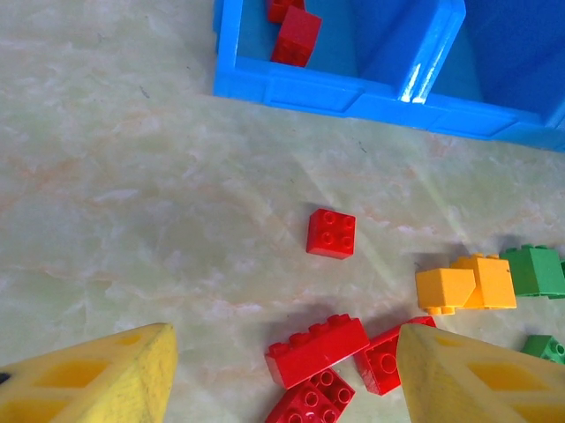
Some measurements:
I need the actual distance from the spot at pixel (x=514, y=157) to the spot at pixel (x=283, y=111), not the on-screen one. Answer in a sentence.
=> The distance separating the spot at pixel (x=514, y=157) and the spot at pixel (x=283, y=111) is roughly 26 centimeters.
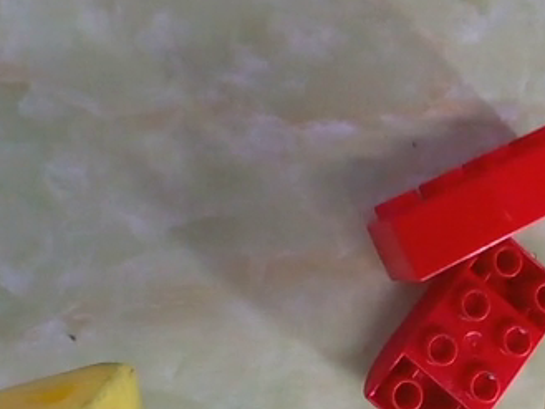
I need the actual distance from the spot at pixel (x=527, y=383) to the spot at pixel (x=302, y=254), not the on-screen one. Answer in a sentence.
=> The distance separating the spot at pixel (x=527, y=383) and the spot at pixel (x=302, y=254) is roughly 8 centimeters.
